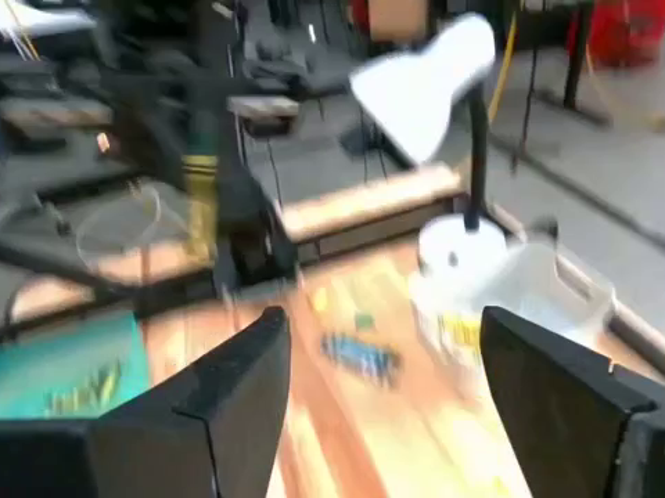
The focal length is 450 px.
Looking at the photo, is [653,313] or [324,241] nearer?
[324,241]

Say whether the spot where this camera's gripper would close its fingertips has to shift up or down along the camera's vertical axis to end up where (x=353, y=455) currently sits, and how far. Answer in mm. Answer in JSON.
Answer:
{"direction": "down", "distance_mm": 186}

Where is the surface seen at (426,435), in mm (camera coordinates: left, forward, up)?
(-95, 449, -188)

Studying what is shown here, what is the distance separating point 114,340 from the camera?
56.2cm

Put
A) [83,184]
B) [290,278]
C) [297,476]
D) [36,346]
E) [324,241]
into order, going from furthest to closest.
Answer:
[83,184]
[324,241]
[290,278]
[36,346]
[297,476]

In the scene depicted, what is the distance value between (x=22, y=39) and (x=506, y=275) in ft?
10.176

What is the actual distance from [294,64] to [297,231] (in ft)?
1.468

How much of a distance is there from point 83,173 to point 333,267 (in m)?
0.585

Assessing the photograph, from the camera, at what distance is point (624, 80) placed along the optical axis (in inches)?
129.73

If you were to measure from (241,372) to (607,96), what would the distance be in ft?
12.537

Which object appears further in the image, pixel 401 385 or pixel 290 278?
pixel 290 278

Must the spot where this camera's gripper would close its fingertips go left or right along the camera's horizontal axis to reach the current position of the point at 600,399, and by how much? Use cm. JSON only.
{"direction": "right", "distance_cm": 2.3}

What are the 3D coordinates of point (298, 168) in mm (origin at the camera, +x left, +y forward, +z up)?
(205, 2768, 497)

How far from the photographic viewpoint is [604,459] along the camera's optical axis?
0.200ft

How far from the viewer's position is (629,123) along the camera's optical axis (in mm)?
2753

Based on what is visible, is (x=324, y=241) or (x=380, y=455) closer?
(x=380, y=455)

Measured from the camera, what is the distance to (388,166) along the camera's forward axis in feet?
8.716

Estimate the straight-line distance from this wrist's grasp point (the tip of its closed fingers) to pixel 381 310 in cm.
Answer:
49.3

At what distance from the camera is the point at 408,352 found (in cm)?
53.5

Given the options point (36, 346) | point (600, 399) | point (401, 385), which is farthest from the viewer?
point (36, 346)

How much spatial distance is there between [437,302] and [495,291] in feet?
0.297

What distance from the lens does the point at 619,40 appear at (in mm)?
3320

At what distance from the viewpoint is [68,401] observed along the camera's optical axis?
20.97 inches

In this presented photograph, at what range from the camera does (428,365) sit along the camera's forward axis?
515mm

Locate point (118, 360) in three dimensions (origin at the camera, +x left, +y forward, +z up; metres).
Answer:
(0.266, 0.567, -0.139)

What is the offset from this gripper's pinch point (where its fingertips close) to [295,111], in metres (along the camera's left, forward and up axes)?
(0.042, 0.220, 0.119)

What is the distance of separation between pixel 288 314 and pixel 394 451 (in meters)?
0.235
